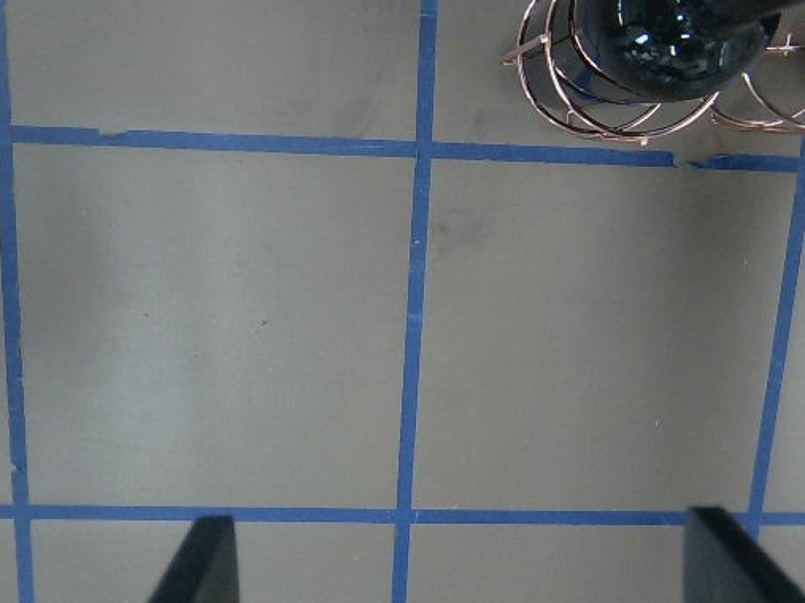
**Question:** sideways move needed to align with the bottle seen at (674,11), in millimetres? Leave out the unit. Use signs: + is left.
**Answer:** -84

**Question:** I need the approach-axis distance from the fingertips to the bottle seen at (674,11). Answer in millimetres. Leave out the unit.
**Answer:** 109

